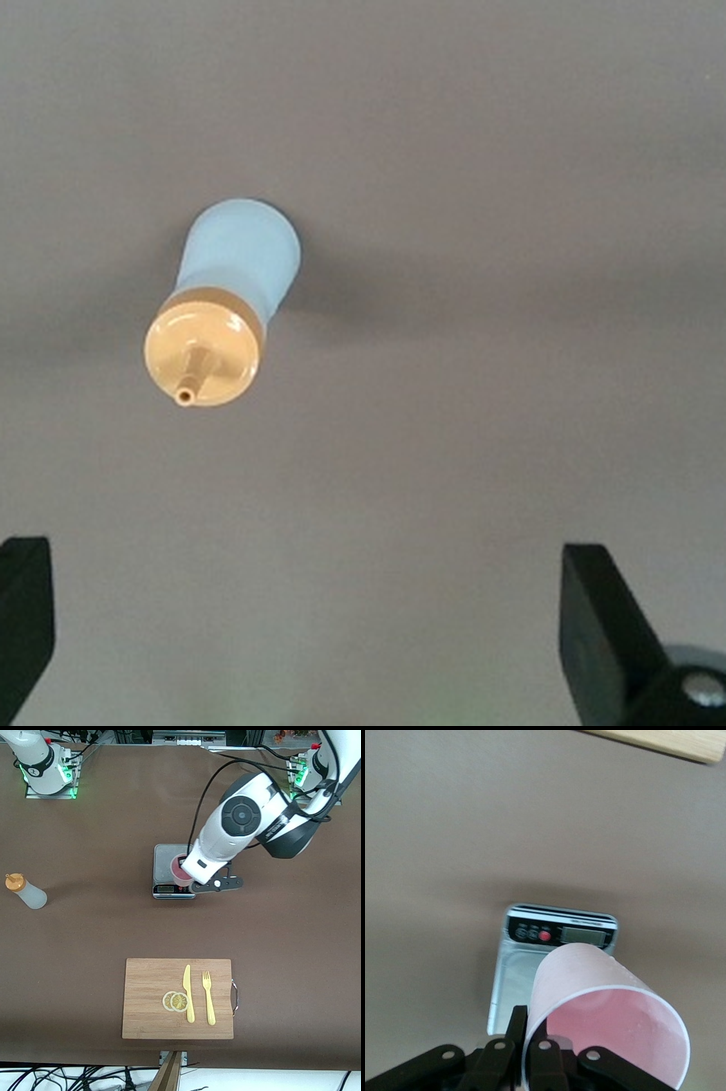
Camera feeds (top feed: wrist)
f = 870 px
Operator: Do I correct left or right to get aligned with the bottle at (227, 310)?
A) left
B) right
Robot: A)
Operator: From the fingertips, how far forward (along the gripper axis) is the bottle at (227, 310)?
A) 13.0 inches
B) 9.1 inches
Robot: B)
